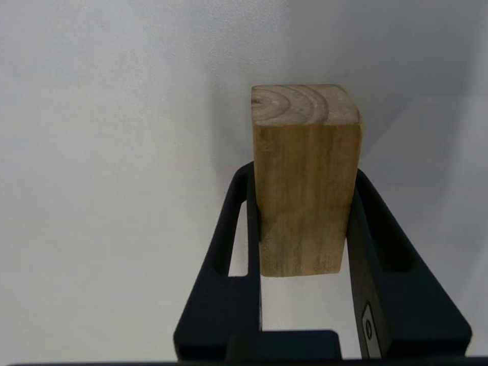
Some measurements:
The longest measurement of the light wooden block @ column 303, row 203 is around 6.3 centimeters.
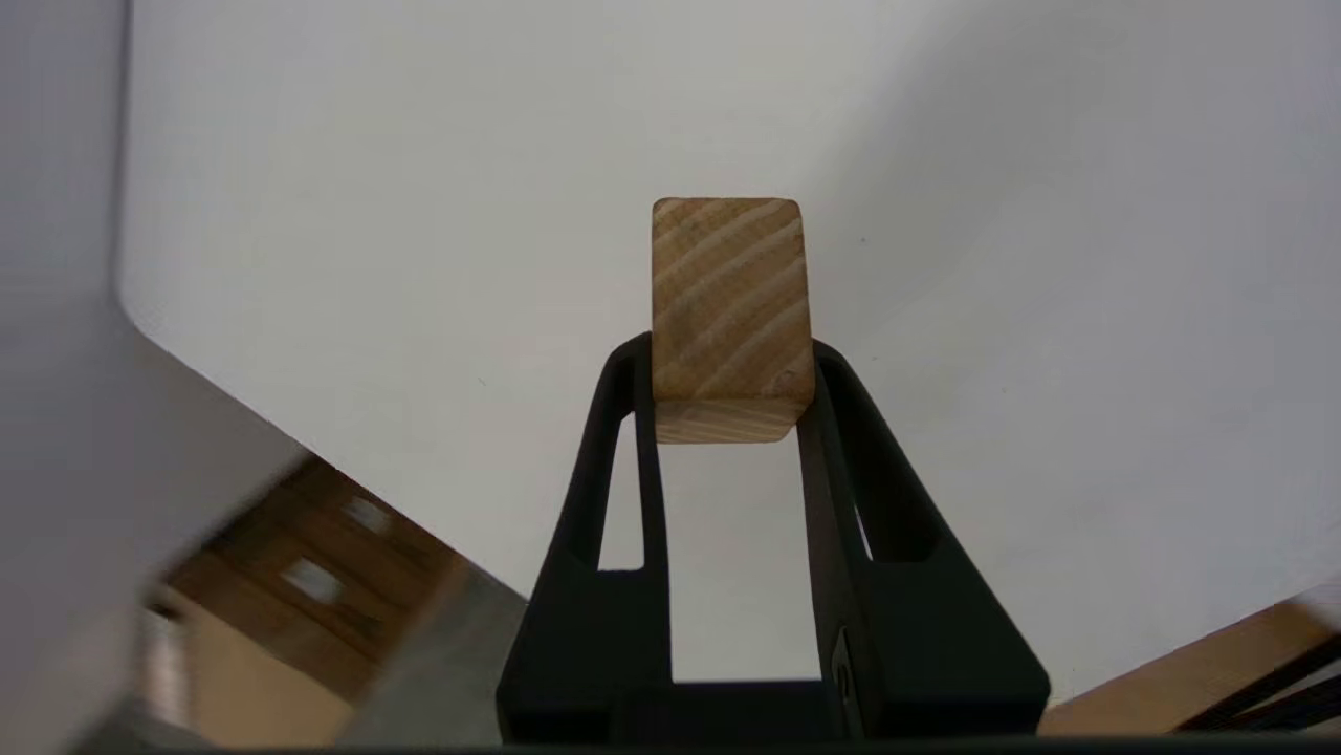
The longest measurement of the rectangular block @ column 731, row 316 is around 4.5 centimeters.
